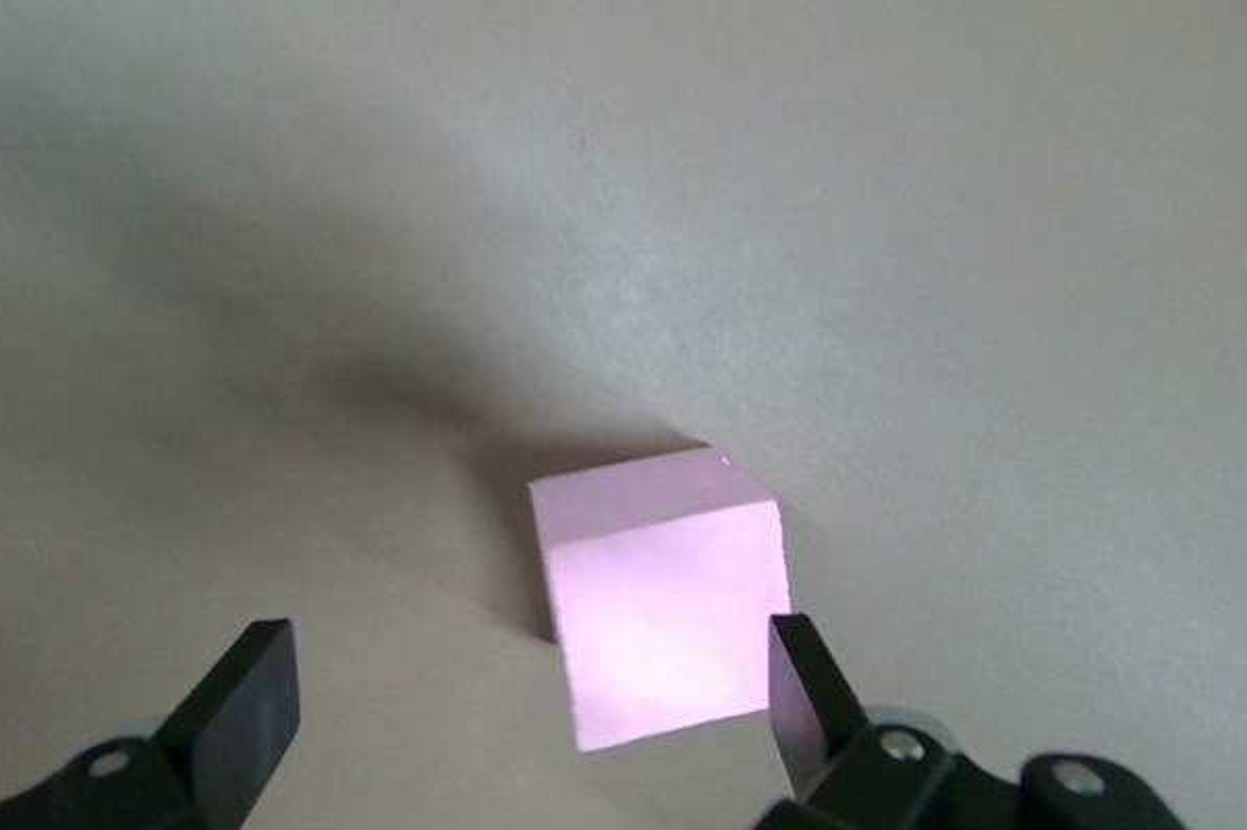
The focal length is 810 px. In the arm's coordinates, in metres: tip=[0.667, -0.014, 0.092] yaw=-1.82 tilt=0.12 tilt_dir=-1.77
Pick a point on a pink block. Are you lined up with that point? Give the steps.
Pink block: pixel (660, 613)
Spot straight below the gripper: (514, 486)
Gap right in the picture ≈ 0.034 m
Gap up in the picture ≈ -0.016 m
Picture right, in the arm's axes = (cos(yaw), sin(yaw)) = (cos(-1.82), sin(-1.82)) = (-0.247, -0.969)
Picture up, in the arm's axes = (-sin(yaw), cos(yaw)) = (0.969, -0.247)
Move = gap right × picture right + gap up × picture up = 0.034 × (-0.247, -0.969) + (-0.016) × (0.969, -0.247) = (-0.024, -0.029) m
Target = tip + move = (0.667, -0.014) + (-0.024, -0.029) = (0.643, -0.043) m
Distance to move = √((-0.024)² + (-0.029)²) = 0.038 m
Lined up (within 0.02 m)? 0.038 ≥ 0.02, so no
